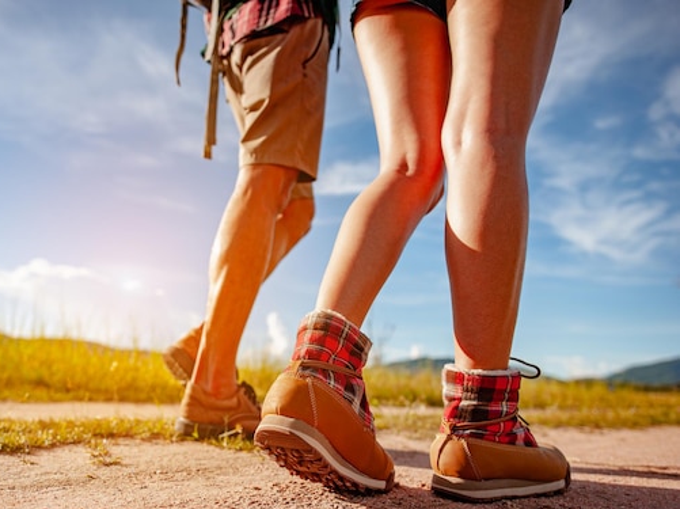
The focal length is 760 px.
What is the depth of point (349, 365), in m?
0.861
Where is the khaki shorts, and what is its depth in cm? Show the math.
Position in the image: (281, 97)
Opposite edges: (280, 25), (292, 196)
Apparent size = √((292 − 280)² + (196 − 25)²) = 171 px
Actual size ≈ 29.3 cm
Distance = focal length × actual size / apparent size = 760 × 29.3 / 171 = 130.2 cm
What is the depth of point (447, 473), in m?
0.882
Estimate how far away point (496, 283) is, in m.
0.852
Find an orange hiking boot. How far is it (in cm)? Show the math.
Position in the image: (325, 413)
Opposite edges: (310, 315), (338, 490)
Apparent size = √((338 − 310)² + (490 − 315)²) = 177 px
Actual size ≈ 19.3 cm
Distance = focal length × actual size / apparent size = 760 × 19.3 / 177 = 82.9 cm
